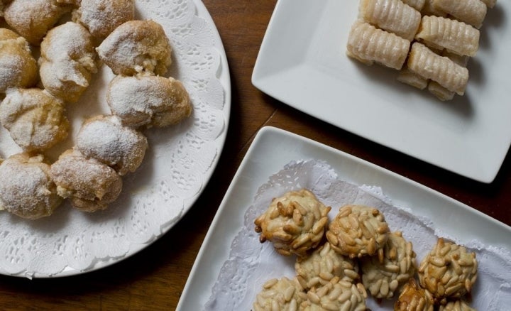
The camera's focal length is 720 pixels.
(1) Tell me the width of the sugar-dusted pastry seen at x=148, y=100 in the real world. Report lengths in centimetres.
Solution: Approx. 3 centimetres.
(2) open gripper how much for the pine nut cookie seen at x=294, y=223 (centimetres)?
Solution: Approx. 3 centimetres.
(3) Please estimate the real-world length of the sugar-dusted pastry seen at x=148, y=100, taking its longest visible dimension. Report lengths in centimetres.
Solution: Approx. 5 centimetres.
